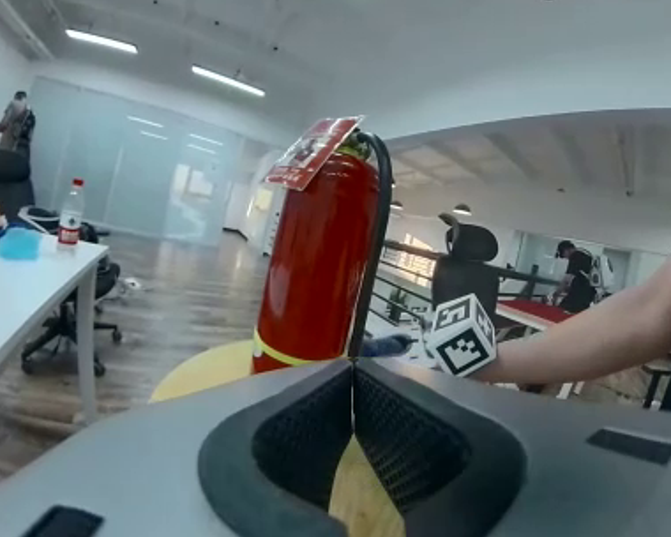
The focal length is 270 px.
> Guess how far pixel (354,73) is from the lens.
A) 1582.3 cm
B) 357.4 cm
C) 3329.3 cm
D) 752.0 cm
B
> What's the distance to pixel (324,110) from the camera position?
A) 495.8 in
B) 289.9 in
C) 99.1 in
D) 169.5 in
D
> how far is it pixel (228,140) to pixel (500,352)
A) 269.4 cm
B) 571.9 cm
B
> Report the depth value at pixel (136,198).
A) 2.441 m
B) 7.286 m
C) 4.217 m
C
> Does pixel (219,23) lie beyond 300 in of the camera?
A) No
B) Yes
A
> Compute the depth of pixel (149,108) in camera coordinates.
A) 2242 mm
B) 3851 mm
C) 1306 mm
B
